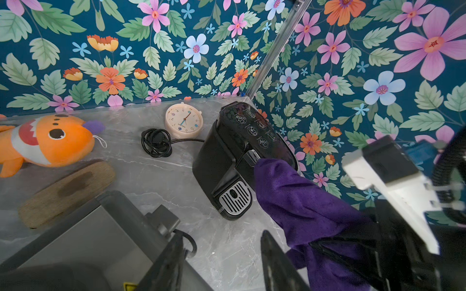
Looking at the orange plush fish and the black coffee machine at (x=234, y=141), the one closer to the robot's fingers is the black coffee machine.
The side-to-side move that centers the gripper on the purple cloth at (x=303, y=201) is 97mm right.
Ignoring sideways offset, the purple cloth is ahead of the fingertips along the gripper's axis by 90mm.
